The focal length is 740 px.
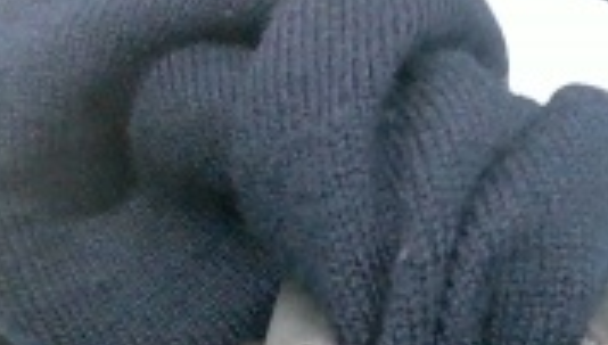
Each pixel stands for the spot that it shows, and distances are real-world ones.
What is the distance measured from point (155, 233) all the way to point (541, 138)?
0.052 m

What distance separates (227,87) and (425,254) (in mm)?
36

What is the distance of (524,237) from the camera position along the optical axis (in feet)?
0.277

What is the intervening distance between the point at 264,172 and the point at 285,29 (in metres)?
0.018

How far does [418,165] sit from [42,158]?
1.89 inches

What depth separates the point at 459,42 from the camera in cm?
10.2

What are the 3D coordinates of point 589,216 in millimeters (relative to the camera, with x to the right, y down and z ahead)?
(35, 5, 87)

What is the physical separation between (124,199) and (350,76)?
0.037 metres

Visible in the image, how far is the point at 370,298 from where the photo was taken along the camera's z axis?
0.275ft

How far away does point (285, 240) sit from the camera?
9.1 centimetres

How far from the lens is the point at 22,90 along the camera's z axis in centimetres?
9.9

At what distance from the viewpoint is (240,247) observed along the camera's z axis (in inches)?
4.00

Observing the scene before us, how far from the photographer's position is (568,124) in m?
0.093

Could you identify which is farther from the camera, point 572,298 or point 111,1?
point 111,1

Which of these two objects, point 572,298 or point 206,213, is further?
point 206,213

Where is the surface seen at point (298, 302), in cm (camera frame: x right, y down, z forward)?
(0.0, 1.6, 9.0)

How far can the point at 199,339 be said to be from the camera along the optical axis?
9.4cm

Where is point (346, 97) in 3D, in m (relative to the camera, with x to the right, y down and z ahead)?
(0.005, -0.009, 0.089)

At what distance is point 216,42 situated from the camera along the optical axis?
0.107 metres
